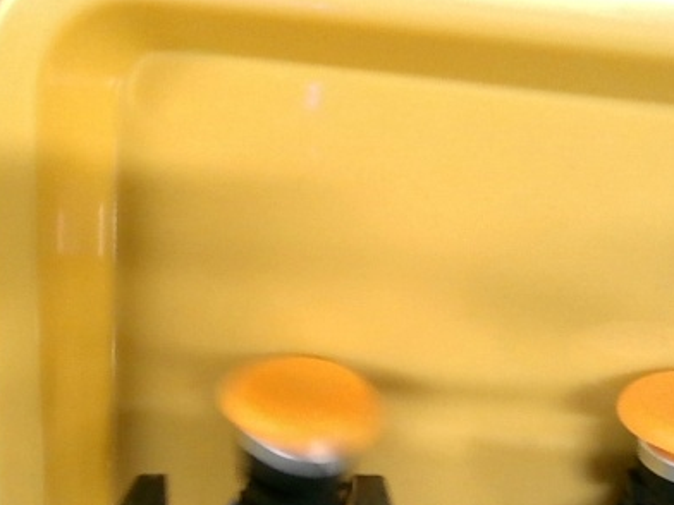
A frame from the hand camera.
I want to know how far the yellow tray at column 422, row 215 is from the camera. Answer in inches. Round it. 7 in.
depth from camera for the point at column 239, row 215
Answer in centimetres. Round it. 19 cm.
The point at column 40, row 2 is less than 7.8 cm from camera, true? No.
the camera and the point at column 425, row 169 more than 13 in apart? No.
